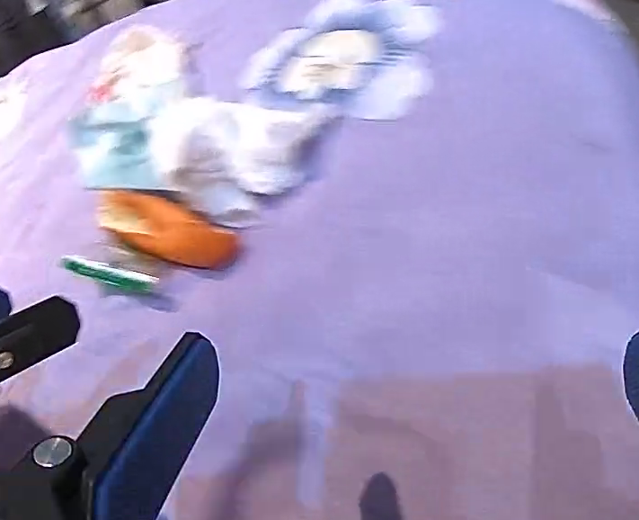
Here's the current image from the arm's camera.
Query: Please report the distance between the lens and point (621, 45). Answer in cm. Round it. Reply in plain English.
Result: The z-distance from the camera to point (621, 45) is 26cm.
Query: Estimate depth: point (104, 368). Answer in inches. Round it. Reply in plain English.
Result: From the lens, point (104, 368) is about 10in away.
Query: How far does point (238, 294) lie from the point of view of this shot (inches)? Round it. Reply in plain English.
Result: The z-distance from the camera to point (238, 294) is 10in.
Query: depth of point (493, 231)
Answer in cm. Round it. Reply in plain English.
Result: Point (493, 231) sits 20cm from the camera.
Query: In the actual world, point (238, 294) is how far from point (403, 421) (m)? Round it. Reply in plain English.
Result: The distance of point (238, 294) from point (403, 421) is about 0.10m.
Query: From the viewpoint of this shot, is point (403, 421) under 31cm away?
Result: yes
